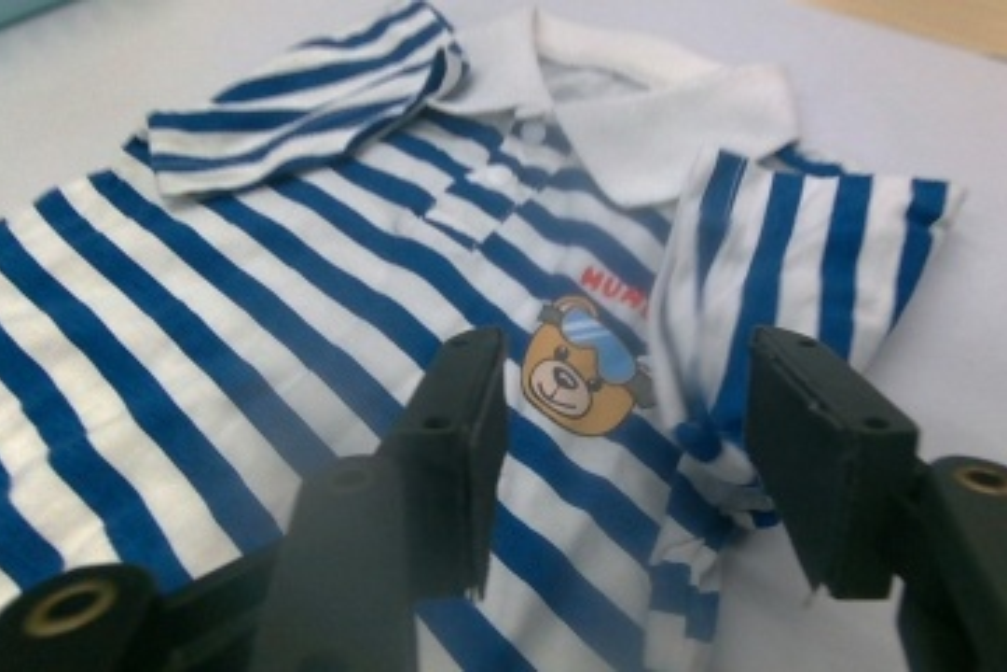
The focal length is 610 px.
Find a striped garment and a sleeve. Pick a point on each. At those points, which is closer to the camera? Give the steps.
Striped garment: pixel (345, 217), depth ≈ 19.4 cm
Sleeve: pixel (348, 85), depth ≈ 23.5 cm
Compare the depths: 19.4 < 23.5
Answer: striped garment
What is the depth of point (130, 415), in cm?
15.5
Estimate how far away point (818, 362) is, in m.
0.084
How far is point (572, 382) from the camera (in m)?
0.148
